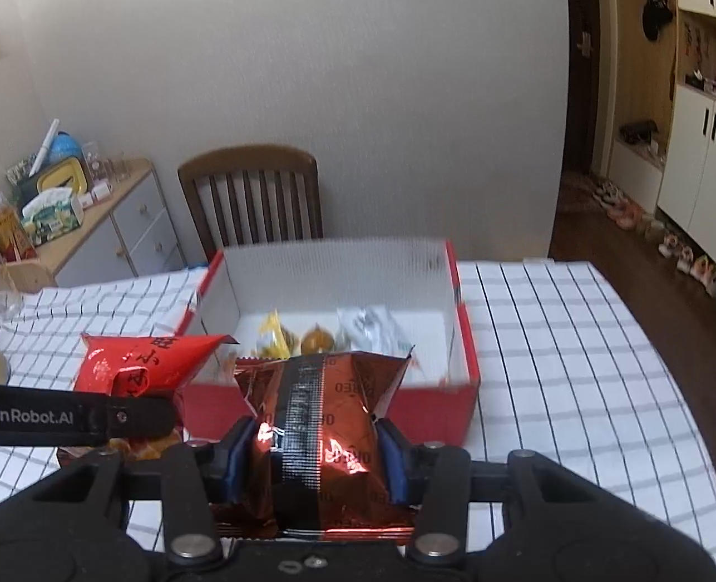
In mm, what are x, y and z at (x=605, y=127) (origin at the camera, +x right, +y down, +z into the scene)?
(1800, -1205, 2436)

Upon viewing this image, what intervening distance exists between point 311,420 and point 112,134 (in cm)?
132.9

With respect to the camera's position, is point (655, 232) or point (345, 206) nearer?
point (345, 206)

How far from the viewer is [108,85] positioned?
0.97 meters

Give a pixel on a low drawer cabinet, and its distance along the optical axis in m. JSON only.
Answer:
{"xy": [132, 228], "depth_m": 1.011}

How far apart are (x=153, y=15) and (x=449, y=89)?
85.8 cm

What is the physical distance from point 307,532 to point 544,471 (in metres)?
0.06

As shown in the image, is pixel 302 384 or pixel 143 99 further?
pixel 143 99

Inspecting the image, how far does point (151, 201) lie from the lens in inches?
44.32

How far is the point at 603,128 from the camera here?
2.46m

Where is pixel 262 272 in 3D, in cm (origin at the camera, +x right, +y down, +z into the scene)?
(-11.9, -2.4, 50.7)

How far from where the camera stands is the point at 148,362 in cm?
17.8

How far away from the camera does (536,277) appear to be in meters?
0.58

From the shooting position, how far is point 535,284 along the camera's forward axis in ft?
1.86

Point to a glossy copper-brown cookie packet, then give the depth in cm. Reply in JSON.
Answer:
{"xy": [321, 423], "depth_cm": 11.0}

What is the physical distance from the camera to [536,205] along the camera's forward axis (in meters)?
1.27

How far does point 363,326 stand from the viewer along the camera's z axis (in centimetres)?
46.7

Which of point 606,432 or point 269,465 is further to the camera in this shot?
point 606,432
